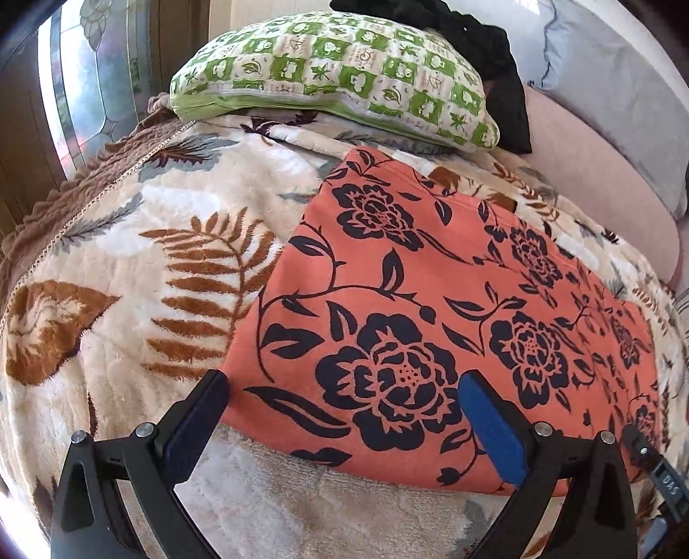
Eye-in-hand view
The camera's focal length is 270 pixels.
Q1. Depth reading at the cream leaf-patterned blanket at (122, 264)? Answer in mm. Return JSON.
A1. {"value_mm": 169}

Q2. For the log: distance between the surface at (304, 272) and the surface at (355, 332)? Answer in mm. Return JSON.
A2. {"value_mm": 46}

Q3. How far does the camera sit from the green-and-white checked pillow at (334, 75)? Answer in mm. Return JSON.
A3. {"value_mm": 276}

